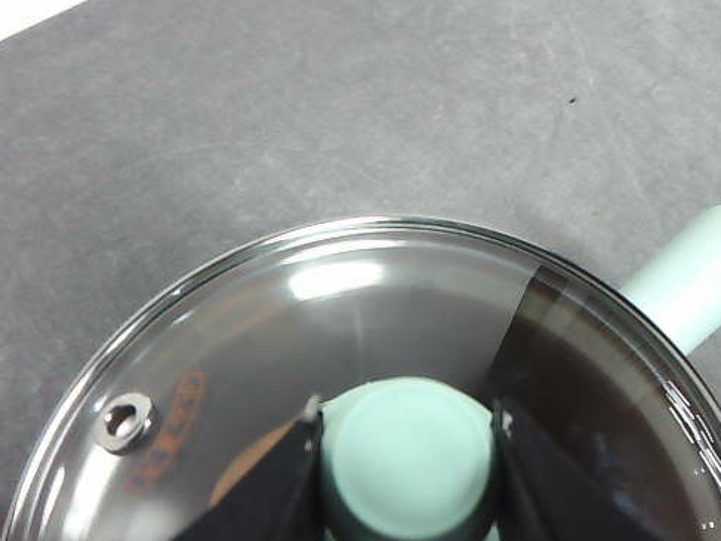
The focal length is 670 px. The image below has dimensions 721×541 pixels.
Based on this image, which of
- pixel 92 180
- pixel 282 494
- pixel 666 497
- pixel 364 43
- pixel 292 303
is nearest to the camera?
pixel 282 494

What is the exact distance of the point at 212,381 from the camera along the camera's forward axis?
0.17 metres

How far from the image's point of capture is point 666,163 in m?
0.39

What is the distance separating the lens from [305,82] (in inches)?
16.67

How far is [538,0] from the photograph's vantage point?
1.535 ft

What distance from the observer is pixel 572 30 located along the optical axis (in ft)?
1.48

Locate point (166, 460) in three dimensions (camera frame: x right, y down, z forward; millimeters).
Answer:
(-44, 43, 157)

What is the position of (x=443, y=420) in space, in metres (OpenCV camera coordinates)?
(0.014, 0.025, 0.110)

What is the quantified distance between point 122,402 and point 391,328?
67 millimetres

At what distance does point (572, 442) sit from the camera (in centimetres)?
16.1

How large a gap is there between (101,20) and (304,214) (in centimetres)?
21.2

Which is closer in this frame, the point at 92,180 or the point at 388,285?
the point at 388,285

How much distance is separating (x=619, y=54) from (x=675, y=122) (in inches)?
2.61

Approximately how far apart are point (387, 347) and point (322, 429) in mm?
65

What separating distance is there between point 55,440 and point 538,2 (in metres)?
0.43

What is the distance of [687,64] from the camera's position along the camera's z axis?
1.415ft

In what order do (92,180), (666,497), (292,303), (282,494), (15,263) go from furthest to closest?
(92,180) → (15,263) → (292,303) → (666,497) → (282,494)

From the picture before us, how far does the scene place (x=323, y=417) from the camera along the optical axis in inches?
4.62

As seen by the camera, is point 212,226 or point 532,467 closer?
point 532,467

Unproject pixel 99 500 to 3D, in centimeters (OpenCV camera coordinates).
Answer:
(-5.6, 5.0, 15.1)

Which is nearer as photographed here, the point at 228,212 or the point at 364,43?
the point at 228,212

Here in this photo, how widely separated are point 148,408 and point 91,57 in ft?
1.13

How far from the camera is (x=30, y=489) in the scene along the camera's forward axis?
0.15 m
